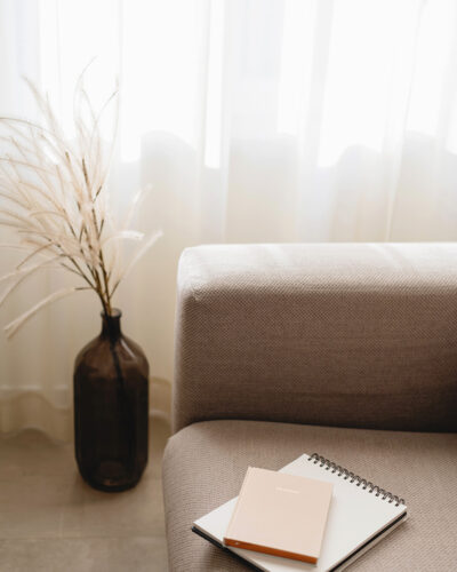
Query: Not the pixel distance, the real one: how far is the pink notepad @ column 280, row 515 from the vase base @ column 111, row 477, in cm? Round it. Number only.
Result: 76
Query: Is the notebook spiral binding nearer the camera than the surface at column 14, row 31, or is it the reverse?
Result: notebook spiral binding
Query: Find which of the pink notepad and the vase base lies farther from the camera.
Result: vase base
